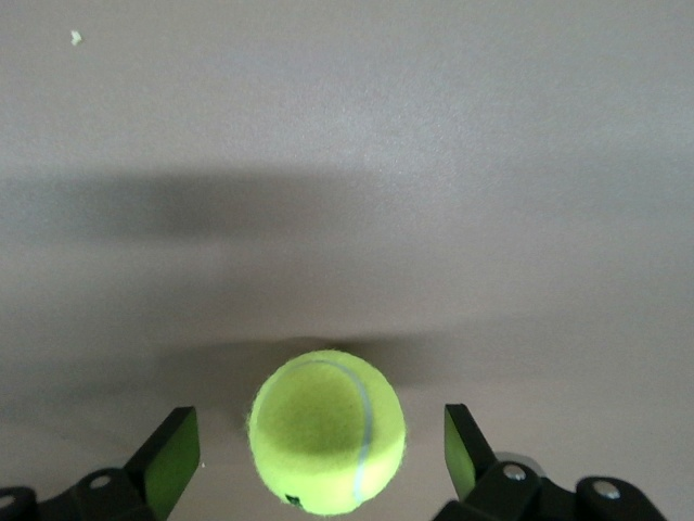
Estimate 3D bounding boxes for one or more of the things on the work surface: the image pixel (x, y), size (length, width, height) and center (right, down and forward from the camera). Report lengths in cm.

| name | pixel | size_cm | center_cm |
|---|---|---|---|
| yellow tennis ball | [326, 431] | [6.2, 5.4, 5.6] | [-0.9, 6.7, 18.3] |

